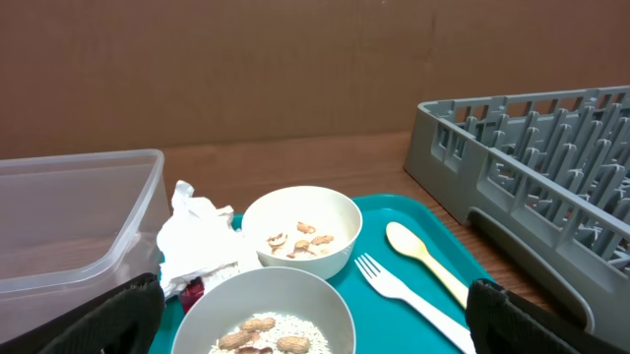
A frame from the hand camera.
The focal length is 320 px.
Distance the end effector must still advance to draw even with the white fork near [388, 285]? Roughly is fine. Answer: 152 millimeters
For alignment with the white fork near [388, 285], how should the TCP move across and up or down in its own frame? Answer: right 68 millimeters, then down 149 millimeters
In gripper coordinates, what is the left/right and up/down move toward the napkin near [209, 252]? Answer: left 90 millimeters, then down 103 millimeters
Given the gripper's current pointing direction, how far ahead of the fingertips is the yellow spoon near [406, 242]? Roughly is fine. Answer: 207 millimeters
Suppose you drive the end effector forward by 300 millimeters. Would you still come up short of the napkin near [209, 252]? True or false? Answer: false
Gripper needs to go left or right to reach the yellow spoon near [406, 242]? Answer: right
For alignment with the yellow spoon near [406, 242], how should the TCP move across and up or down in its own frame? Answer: right 97 millimeters, then down 141 millimeters
